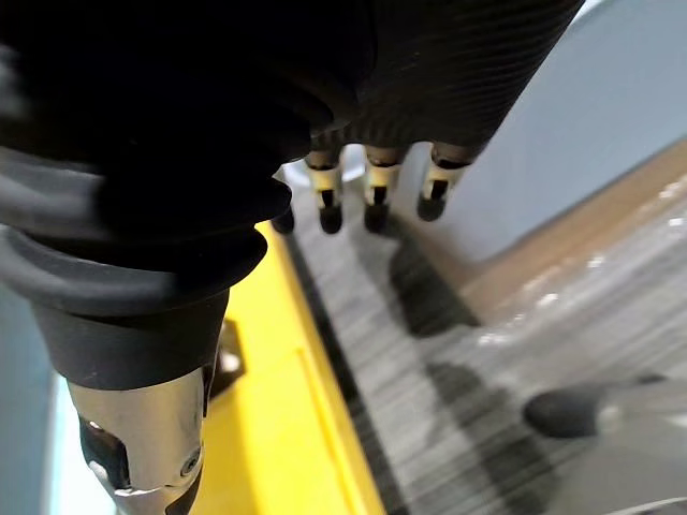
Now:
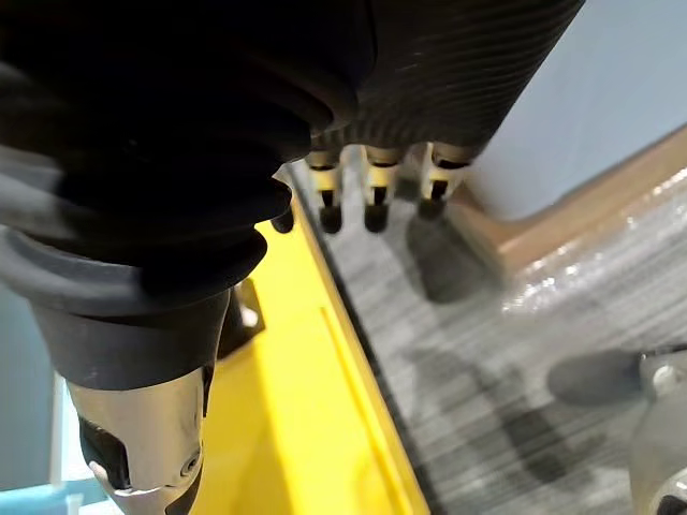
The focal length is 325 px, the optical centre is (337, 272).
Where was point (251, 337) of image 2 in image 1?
[233, 381]
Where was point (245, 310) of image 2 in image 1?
[227, 356]
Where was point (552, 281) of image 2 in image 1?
[525, 313]
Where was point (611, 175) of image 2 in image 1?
[558, 218]
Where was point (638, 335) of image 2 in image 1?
[609, 366]
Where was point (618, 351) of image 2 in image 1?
[591, 382]
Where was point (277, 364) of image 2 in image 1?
[258, 404]
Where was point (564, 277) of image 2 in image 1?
[536, 309]
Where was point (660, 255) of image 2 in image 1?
[626, 287]
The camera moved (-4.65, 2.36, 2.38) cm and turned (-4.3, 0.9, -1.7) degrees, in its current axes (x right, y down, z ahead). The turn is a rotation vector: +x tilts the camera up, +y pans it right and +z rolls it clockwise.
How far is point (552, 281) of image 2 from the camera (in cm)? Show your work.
In image 1: (525, 313)
Lens distortion: small
With the camera's turn undone = (525, 313) rotated by (4.3, -0.9, 1.7) degrees = (516, 294)
Disparity in x = 516 - 552 = -36 px
Pixels from centre = 516 - 337 = 179 px
Depth = (focal length * move right - pixels from centre * move ahead) / disparity = (325 * (-4.65) - 179 * 2.38) / (-36) = (-1511.25 - 426.02) / (-36) = -1937.27 / (-36) = 53.8 cm
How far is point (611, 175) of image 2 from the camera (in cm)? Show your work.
In image 1: (558, 218)
Lens distortion: small
With the camera's turn undone = (558, 218) rotated by (4.3, -0.9, 1.7) degrees = (556, 200)
Disparity in x = 556 - 611 = -55 px
Pixels from centre = 556 - 337 = 219 px
Depth = (focal length * move right - pixels from centre * move ahead) / disparity = (325 * (-4.65) - 219 * 2.38) / (-55) = (-1511.25 - 521.22) / (-55) = -2032.47 / (-55) = 37.0 cm
